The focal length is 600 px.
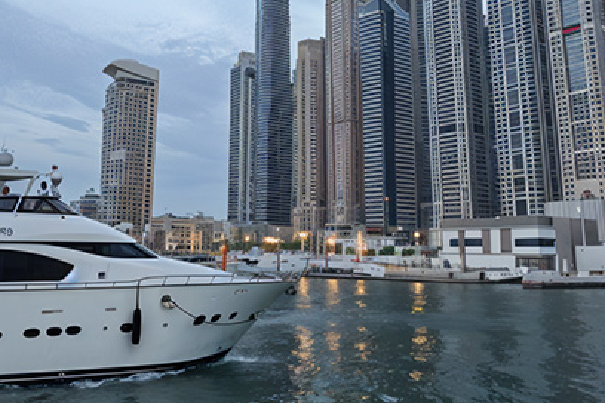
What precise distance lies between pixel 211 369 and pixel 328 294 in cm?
4716

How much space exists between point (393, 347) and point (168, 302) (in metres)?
12.6

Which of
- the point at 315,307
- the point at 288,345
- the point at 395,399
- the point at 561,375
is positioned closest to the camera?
the point at 395,399

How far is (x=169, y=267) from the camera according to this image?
19984 mm

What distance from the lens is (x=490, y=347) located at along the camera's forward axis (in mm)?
28620

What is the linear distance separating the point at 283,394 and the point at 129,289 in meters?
5.51

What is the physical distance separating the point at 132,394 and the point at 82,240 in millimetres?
4733

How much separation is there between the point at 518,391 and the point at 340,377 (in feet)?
18.6

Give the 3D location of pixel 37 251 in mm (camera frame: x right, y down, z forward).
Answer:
(-7823, 1347, 18577)

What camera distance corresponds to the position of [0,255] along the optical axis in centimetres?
1826

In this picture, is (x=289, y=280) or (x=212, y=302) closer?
(x=212, y=302)

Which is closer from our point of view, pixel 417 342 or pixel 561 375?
pixel 561 375

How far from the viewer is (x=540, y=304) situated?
55353 mm

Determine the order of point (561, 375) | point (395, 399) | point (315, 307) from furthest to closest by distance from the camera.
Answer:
point (315, 307) → point (561, 375) → point (395, 399)

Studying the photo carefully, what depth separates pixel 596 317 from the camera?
43.2 metres

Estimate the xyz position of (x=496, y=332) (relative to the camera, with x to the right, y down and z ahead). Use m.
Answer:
(10.44, 6.79, 34.13)

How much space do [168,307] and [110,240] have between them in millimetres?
2773

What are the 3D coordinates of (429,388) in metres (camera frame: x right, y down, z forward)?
(3.94, 5.60, 19.95)

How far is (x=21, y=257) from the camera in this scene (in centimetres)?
1842

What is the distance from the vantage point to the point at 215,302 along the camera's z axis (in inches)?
806

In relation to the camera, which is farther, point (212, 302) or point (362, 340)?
point (362, 340)

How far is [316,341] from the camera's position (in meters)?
29.8

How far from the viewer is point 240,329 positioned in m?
22.0
